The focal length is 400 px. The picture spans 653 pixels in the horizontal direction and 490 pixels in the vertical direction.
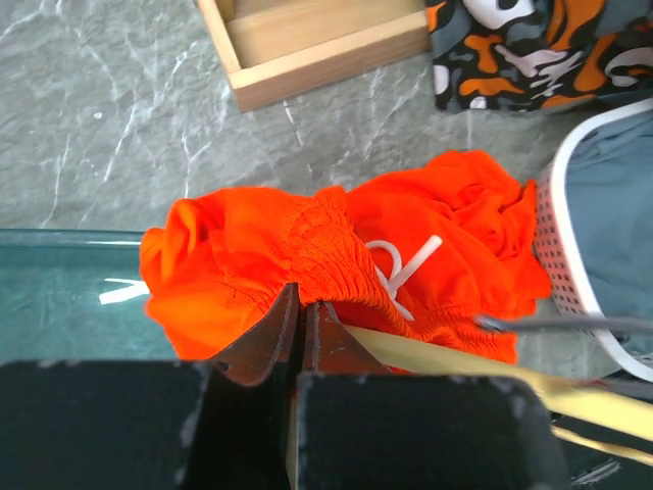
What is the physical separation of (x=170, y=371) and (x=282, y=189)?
0.376m

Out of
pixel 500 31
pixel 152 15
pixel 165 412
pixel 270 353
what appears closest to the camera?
pixel 165 412

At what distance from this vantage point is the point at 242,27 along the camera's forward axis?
1.333ft

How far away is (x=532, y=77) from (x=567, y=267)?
0.172m

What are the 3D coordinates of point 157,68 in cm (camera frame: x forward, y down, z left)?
(40.1, -18.1, 17.0)

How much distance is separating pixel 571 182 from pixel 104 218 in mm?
457

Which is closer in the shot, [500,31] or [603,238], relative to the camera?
[500,31]

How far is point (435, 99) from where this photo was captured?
42.5 centimetres

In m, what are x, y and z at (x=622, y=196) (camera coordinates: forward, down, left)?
(0.391, -0.050, -0.295)

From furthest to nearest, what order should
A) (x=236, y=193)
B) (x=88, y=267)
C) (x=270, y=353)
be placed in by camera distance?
(x=88, y=267), (x=236, y=193), (x=270, y=353)

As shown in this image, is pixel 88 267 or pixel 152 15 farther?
pixel 152 15

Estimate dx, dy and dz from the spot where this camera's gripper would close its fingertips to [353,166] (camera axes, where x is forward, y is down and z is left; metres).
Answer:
(0.261, -0.100, -0.035)

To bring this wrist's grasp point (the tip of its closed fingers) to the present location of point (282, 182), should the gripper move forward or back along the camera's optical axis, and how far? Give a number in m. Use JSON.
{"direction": "forward", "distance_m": 0.254}

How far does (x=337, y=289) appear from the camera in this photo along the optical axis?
0.468 ft

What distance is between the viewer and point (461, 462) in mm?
29

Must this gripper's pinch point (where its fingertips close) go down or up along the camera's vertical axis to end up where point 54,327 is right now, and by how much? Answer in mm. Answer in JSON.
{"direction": "down", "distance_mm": 57}

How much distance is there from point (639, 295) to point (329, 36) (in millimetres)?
409

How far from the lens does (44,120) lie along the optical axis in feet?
1.268

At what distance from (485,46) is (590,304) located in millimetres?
251

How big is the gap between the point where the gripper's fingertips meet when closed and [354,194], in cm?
25.4

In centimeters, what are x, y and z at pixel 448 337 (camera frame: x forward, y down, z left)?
(29.4, 6.6, -9.1)

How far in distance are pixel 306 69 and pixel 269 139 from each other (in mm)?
76

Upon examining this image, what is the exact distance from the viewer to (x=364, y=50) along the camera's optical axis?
0.377m

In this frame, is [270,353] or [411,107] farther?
[411,107]

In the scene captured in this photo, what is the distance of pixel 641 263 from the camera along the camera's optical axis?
1.290 ft

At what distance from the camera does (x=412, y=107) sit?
42.2cm

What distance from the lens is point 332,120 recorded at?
413mm
